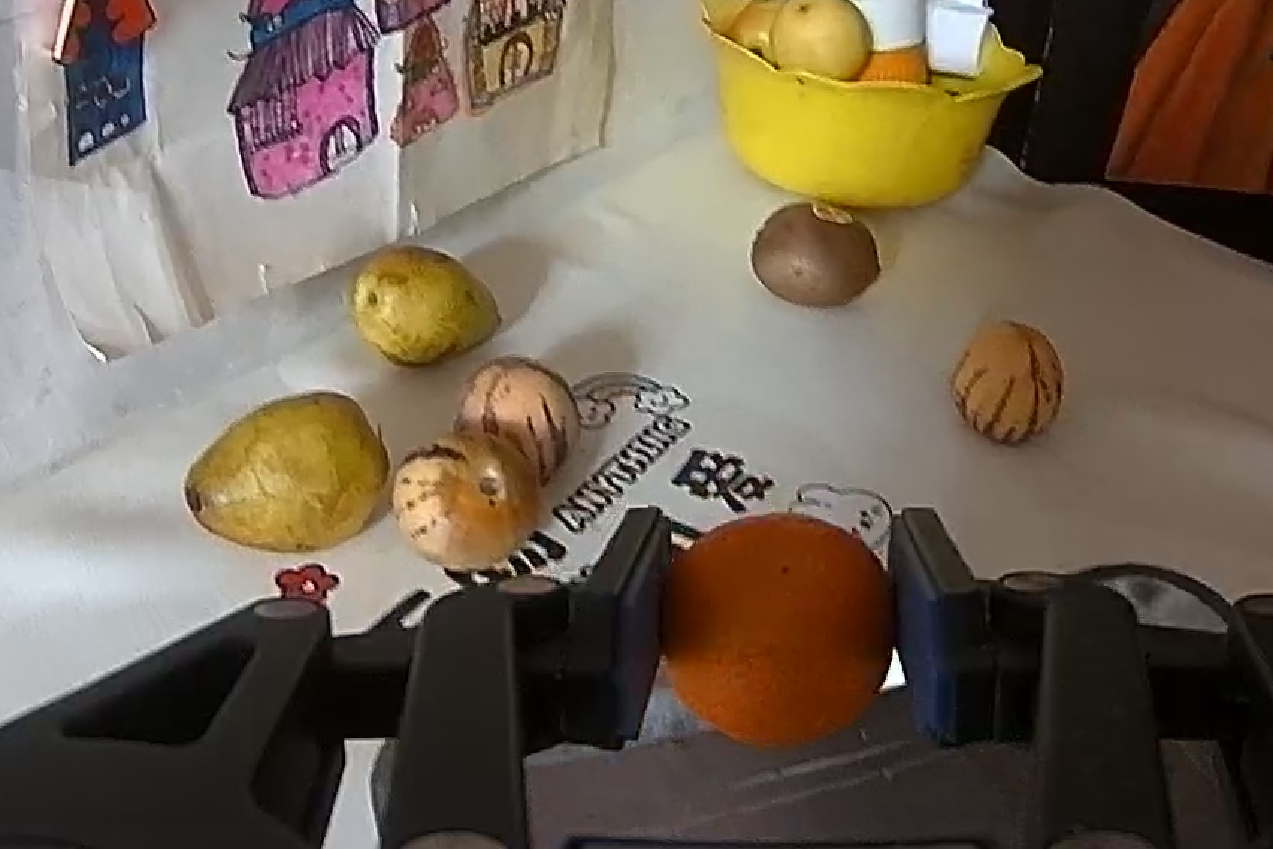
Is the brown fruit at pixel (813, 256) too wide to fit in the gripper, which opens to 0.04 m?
yes
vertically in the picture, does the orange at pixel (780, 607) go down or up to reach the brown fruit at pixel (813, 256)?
up
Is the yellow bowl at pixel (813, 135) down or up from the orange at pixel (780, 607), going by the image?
up
